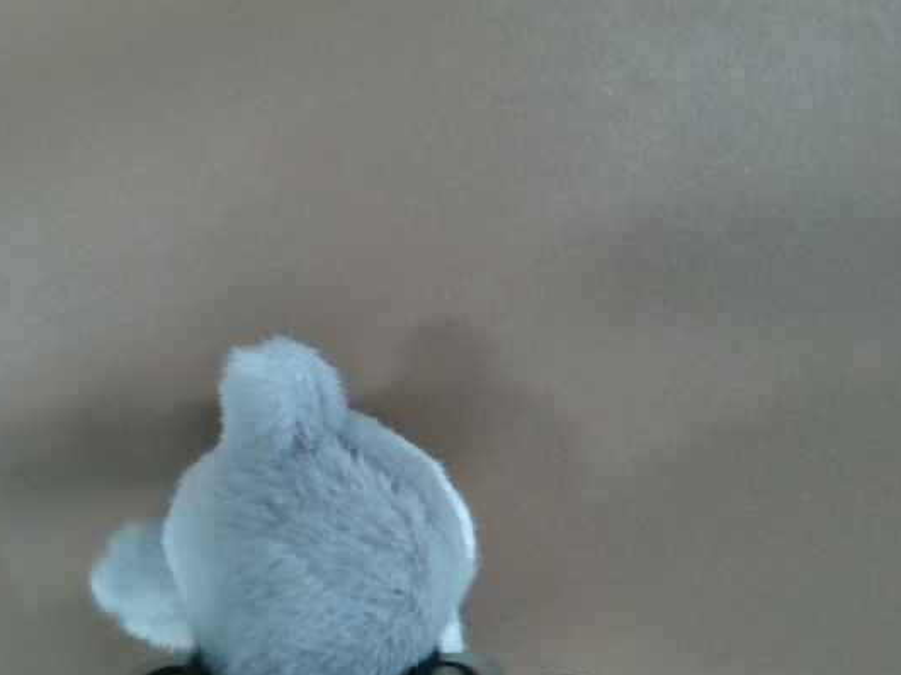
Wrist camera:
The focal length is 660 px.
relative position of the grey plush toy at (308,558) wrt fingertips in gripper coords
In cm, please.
Your fingertips get to the grey plush toy at (308,558) if you move the hand 0.1 cm to the left, 3.2 cm up and 3.8 cm back.
